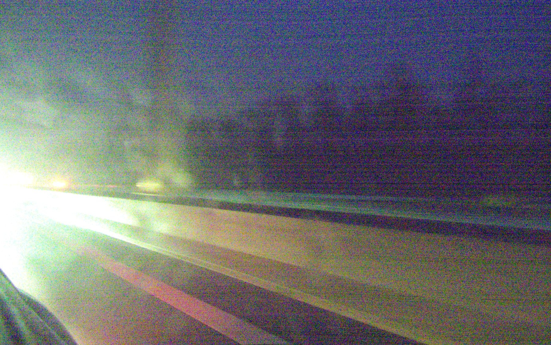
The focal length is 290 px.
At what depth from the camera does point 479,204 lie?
17.4 meters

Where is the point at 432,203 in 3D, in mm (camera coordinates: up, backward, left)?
(-2090, -19150, -10750)

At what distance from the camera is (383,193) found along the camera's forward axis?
69.8ft

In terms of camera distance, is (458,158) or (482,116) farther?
(482,116)

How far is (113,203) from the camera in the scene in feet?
24.9

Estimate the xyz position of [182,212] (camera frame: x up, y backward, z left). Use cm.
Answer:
(-707, -5139, 1596)

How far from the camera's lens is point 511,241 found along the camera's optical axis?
235 centimetres

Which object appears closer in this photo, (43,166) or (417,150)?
(43,166)

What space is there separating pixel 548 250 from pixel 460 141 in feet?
178

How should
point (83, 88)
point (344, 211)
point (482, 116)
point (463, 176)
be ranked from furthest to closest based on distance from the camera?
point (482, 116)
point (463, 176)
point (344, 211)
point (83, 88)

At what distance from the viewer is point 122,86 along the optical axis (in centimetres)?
154

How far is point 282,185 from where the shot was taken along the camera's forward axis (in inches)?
2349

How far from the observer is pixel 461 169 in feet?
156

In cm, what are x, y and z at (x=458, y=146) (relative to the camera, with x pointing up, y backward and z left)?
(400, -4753, -3105)

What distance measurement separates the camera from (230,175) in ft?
8.73

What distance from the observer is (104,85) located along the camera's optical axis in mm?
1478

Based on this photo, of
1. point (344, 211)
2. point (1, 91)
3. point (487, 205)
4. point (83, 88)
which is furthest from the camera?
point (487, 205)

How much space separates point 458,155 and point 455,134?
331cm

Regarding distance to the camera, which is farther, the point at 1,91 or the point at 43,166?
the point at 43,166

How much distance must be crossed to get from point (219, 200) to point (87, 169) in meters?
3.36

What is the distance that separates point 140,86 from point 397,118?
53422 mm

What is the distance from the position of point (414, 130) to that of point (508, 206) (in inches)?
1312

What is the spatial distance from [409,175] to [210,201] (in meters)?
51.6
